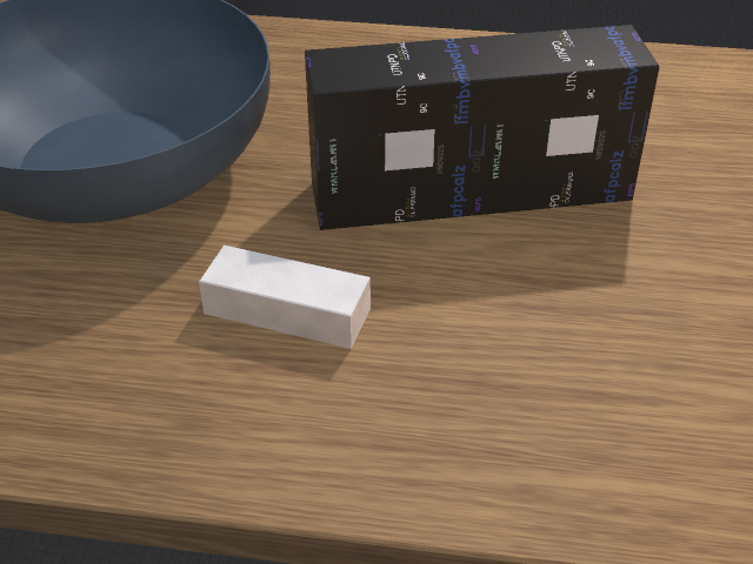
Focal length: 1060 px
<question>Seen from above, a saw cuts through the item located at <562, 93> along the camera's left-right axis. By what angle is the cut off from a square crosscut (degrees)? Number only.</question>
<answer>82</answer>
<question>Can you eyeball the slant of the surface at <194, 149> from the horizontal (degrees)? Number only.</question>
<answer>88</answer>
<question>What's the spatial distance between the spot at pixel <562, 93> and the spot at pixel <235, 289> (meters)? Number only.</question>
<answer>0.236</answer>
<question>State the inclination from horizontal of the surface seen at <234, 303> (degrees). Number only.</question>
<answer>90</answer>
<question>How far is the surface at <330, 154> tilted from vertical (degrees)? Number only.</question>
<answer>0</answer>
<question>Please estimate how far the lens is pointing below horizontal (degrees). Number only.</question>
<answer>42</answer>
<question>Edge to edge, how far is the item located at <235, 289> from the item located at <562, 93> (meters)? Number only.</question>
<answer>0.062</answer>
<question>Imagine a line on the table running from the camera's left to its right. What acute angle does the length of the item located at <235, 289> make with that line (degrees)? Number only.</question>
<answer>18</answer>
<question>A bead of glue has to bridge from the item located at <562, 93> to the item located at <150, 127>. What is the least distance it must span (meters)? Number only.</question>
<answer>0.028</answer>
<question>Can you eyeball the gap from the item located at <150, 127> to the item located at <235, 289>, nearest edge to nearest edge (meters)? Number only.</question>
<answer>0.046</answer>
